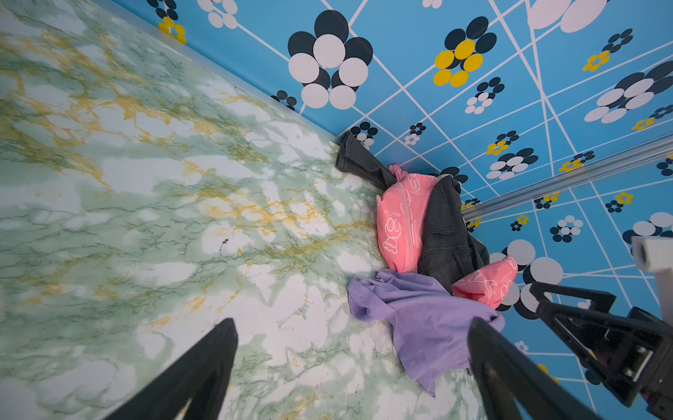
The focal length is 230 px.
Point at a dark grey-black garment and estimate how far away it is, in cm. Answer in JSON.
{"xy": [454, 256], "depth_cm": 53.7}
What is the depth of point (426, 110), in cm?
51.9
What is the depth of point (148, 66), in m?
0.32
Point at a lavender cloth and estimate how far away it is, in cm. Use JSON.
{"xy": [428, 317], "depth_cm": 42.6}
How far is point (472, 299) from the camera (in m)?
0.47
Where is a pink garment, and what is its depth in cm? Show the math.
Location: (400, 207)
Opposite edges: (388, 266), (410, 173)
Span in the image = sqrt((410 - 388)^2 + (266 - 173)^2) = 96 px
Actual span ≈ 22.0 cm
Depth = focal length * actual span / span in the image = 230 * 22.0 / 96 = 52.7 cm
